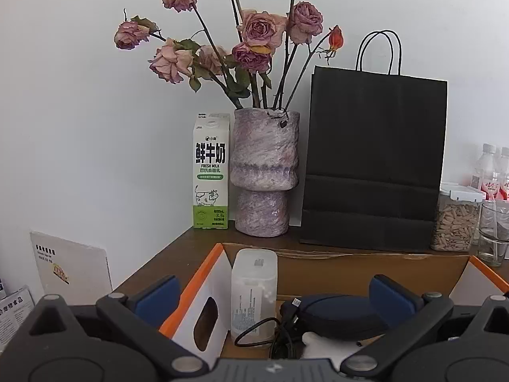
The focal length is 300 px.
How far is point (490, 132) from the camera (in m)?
0.549
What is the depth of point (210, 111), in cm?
64.7
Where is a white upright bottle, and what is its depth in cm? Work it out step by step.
Location: (254, 296)
Opposite edges: (230, 295), (276, 297)
Span in pixels = √((276 − 230)² + (297 − 295)²) = 46 px
Actual span ≈ 4.1 cm
Distance from the camera = focal length × actual span ÷ span in pixels = 300 × 4.1 ÷ 46 = 26.7 cm
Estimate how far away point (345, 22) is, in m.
0.550
